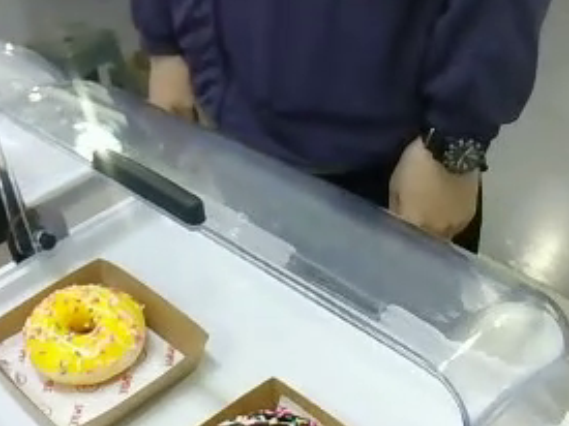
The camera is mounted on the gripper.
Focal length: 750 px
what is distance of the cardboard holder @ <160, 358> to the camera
Close to 21.6 inches.
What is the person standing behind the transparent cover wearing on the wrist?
A dark wristwatch
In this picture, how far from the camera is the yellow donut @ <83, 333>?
22.0 inches or so.
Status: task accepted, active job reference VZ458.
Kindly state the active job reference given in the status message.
VZ458
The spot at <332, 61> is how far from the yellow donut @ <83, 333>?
The distance is about 14.2 inches.
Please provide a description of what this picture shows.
The picture shows doughnuts in cardboard trays on a white surface beside a transparent cover, with a person in dark blue clothing standing behind it.
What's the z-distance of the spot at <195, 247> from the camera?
About 26.2 inches.
